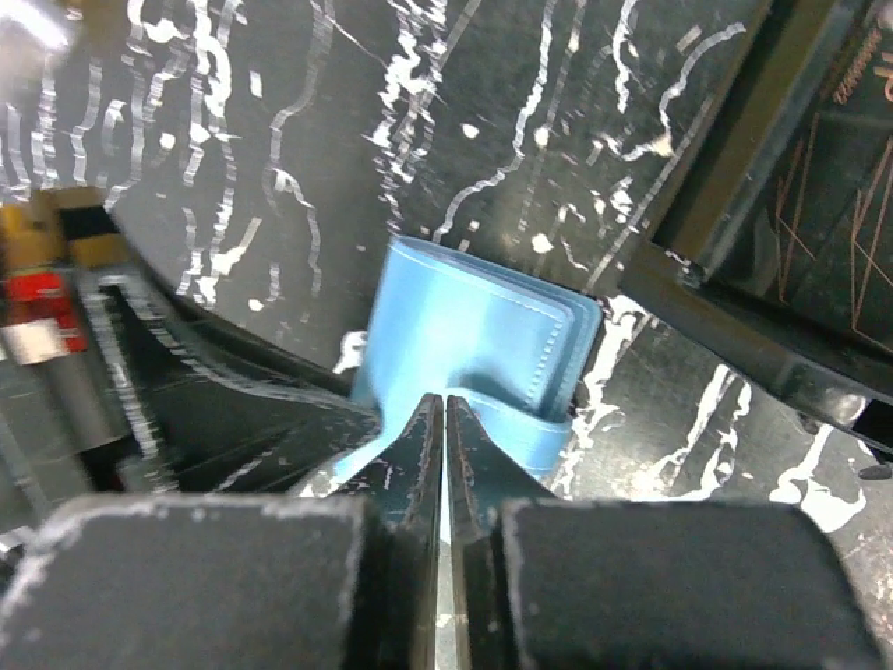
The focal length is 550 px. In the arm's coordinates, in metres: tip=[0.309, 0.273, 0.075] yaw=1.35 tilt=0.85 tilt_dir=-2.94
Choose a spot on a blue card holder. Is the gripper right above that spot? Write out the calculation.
Blue card holder: at (472, 328)
Going straight down, the gripper lands at: (499, 385)
Gap right in the image ~ -0.010 m
Gap up in the image ~ 0.018 m
Image right, in the arm's axes = (cos(yaw), sin(yaw)) = (cos(1.35), sin(1.35)) = (0.219, 0.976)
Image up, in the arm's axes = (-sin(yaw), cos(yaw)) = (-0.976, 0.219)
Move = gap right * image right + gap up * image up = -0.010 * (0.219, 0.976) + 0.018 * (-0.976, 0.219) = (-0.020, -0.006) m
Goal = tip + move = (0.309, 0.273) + (-0.020, -0.006) = (0.289, 0.267) m
Length of the move = sqrt((-0.020)**2 + (-0.006)**2) = 0.021 m
Lined up (within 0.02 m)? 0.021 >= 0.02, so no
